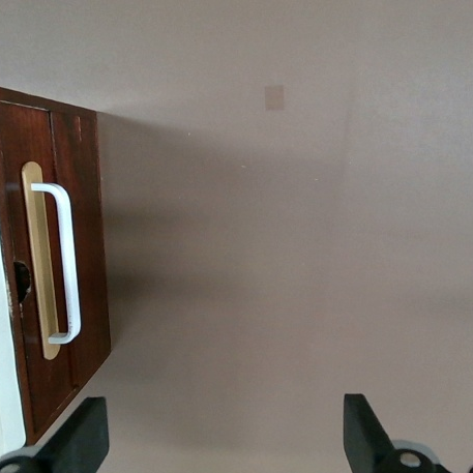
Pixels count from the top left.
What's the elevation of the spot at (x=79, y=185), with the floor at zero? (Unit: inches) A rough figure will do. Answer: 2 in
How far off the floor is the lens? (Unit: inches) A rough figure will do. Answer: 21 in
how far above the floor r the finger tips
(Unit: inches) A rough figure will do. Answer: 15 in
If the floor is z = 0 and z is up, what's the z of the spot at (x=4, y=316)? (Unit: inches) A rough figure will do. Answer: 8 in
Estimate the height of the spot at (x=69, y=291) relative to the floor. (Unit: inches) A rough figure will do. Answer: 6 in
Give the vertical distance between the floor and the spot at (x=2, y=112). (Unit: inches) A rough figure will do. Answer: 7 in
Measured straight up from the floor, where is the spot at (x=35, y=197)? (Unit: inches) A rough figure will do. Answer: 6 in
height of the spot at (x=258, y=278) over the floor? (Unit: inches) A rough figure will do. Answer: 0 in
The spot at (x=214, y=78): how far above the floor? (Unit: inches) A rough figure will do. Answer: 0 in
